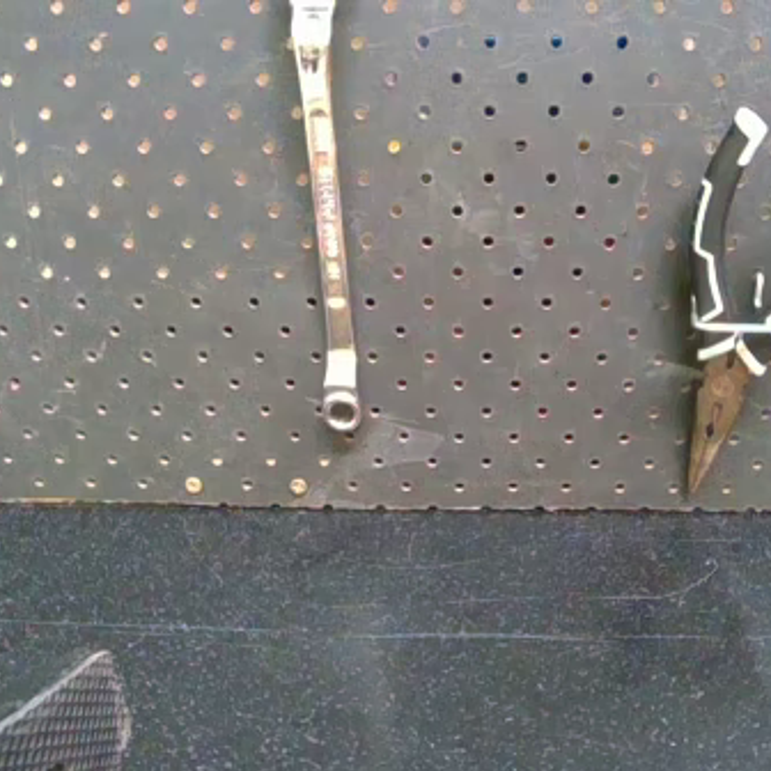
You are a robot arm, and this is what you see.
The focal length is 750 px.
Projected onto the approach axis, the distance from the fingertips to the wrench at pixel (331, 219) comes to 235 mm.
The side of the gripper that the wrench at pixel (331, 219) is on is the left.
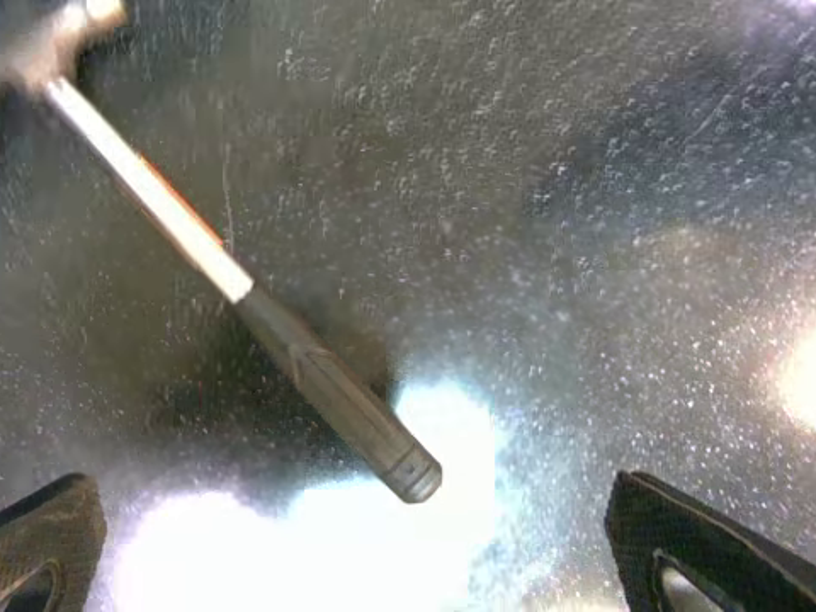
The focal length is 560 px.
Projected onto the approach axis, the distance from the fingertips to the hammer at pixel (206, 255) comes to 81 mm.
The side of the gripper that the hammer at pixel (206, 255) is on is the left.
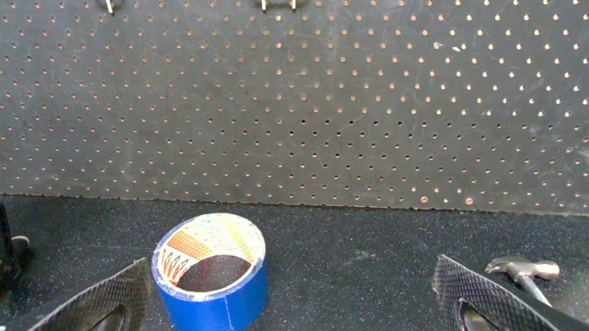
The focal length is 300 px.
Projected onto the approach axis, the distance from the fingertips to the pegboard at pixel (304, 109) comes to 242 mm.
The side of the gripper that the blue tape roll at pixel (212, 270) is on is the left.
